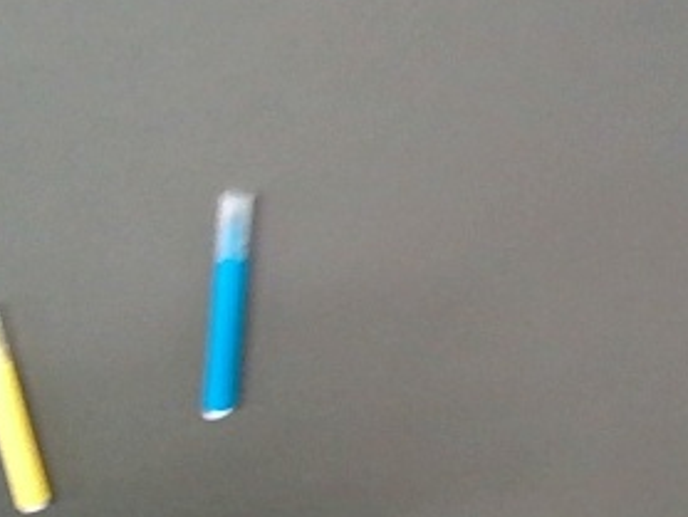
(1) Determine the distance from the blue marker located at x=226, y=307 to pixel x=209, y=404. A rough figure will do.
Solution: 6 cm
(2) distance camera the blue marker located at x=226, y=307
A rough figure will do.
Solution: 55 cm
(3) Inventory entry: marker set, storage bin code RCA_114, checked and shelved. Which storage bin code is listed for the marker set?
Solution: The marker set's storage bin code is RCA_114.
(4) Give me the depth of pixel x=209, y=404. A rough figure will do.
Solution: 57 cm
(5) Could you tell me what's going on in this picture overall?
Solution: Two slim, pen-like objects lie apart on a plain surface, one near the middle and the other cut off by the left edge. The rest of the surface is empty, and the picture is a little blurry.
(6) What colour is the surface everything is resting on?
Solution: Dark grey
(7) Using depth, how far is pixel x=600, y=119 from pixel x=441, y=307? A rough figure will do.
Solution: 13 cm
